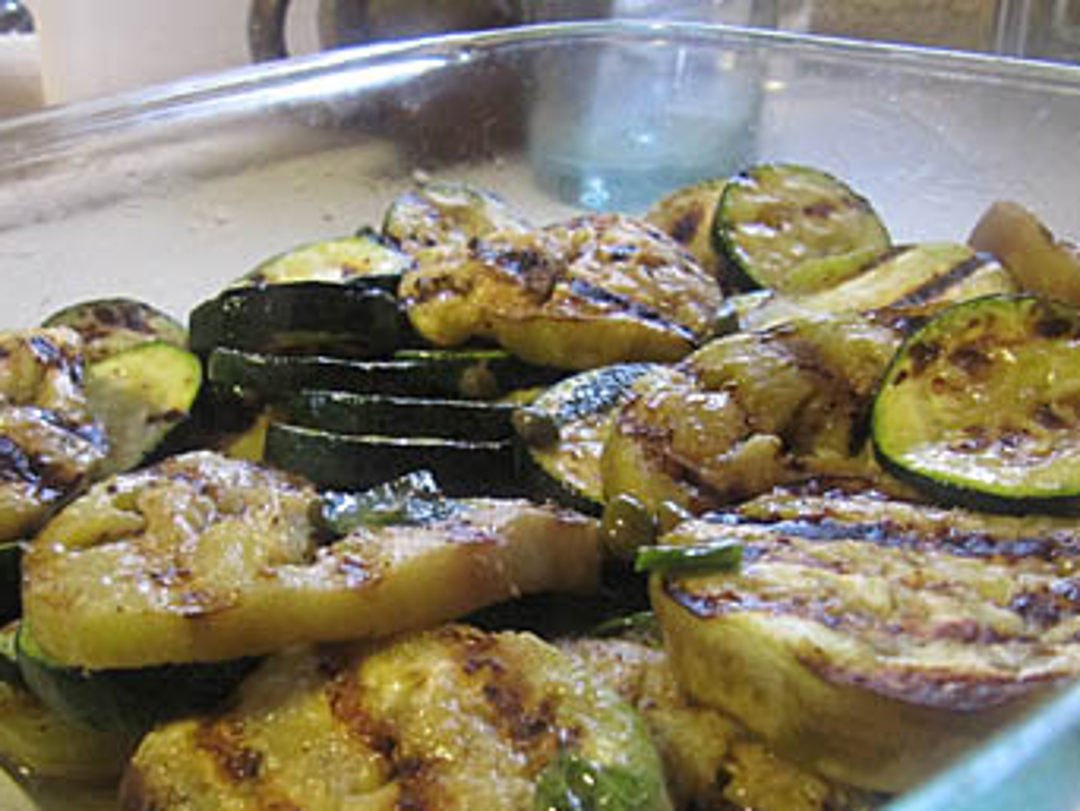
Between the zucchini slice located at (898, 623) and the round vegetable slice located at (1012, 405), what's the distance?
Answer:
66 mm
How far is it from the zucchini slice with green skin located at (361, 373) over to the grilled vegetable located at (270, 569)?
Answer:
83 mm
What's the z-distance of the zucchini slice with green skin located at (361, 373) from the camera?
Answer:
372 mm
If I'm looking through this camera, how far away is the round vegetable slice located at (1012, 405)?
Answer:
327 mm
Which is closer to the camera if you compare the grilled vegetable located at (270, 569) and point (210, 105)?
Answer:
the grilled vegetable located at (270, 569)
